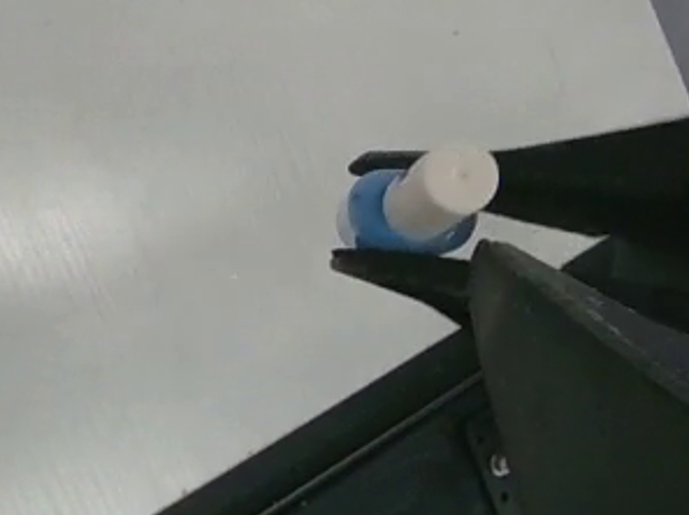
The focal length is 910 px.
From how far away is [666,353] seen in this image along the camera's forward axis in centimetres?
10.4

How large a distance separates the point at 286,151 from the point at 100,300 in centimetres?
15.0

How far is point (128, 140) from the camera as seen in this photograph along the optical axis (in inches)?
19.55

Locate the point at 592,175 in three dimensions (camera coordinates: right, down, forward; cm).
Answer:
(5.8, -2.0, 22.4)

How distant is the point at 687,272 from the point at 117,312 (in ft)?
1.060

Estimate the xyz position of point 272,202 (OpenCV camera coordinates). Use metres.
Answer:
(-0.044, -0.033, 0.547)

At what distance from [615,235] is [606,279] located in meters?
0.017

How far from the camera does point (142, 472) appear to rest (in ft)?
1.598

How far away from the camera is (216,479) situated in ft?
1.679

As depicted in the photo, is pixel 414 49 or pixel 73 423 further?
pixel 414 49

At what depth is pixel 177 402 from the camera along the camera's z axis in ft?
1.646

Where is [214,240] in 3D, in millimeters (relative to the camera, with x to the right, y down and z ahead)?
(-75, -10, 522)

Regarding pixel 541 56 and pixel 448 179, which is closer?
pixel 448 179

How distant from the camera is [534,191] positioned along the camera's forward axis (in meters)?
0.231

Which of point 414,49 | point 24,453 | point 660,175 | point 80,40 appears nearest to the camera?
point 660,175

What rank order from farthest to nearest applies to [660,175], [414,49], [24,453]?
[414,49]
[24,453]
[660,175]

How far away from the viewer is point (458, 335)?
0.618 m

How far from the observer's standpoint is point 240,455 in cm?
52.1

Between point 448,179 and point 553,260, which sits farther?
point 553,260

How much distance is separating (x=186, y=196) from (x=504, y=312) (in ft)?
1.300

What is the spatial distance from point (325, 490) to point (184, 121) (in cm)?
22.7

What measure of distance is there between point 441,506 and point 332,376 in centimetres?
10.6

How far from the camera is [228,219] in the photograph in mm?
528
